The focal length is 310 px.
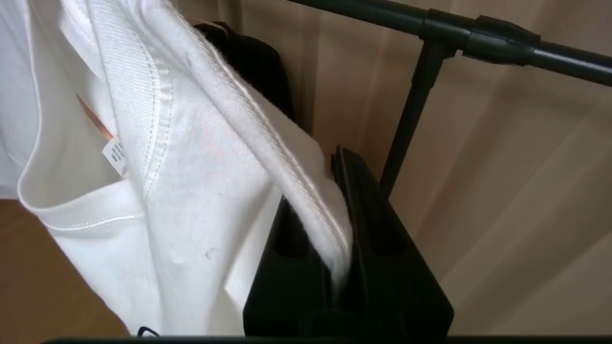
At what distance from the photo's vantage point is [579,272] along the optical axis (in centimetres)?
60.1

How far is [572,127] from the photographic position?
46.0 centimetres

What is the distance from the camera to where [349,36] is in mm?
553

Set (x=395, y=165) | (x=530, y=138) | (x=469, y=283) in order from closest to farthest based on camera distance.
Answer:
1. (x=395, y=165)
2. (x=530, y=138)
3. (x=469, y=283)

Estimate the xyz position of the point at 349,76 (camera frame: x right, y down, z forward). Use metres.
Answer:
(0.092, -0.191, 0.607)

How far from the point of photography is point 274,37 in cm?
63.0

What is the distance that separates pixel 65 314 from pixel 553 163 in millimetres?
1435

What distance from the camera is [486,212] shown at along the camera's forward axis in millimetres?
642

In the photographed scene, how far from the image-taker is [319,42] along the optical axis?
1.929ft

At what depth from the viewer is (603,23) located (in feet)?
1.18

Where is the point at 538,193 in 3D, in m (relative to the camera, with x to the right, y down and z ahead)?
(0.430, 0.037, 0.551)

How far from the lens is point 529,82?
1.495ft

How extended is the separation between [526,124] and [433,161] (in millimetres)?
179

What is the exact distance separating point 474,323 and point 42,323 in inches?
55.59

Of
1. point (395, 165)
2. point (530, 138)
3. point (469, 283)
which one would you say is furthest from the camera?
point (469, 283)

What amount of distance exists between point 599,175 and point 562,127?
10.2 cm

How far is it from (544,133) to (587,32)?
16.3 centimetres

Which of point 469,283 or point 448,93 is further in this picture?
point 469,283

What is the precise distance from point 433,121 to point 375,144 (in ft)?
0.48

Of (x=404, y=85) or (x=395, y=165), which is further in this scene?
(x=404, y=85)

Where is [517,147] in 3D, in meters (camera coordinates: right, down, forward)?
(0.372, -0.044, 0.524)

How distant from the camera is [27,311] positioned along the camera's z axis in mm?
1022

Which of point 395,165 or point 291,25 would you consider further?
point 291,25
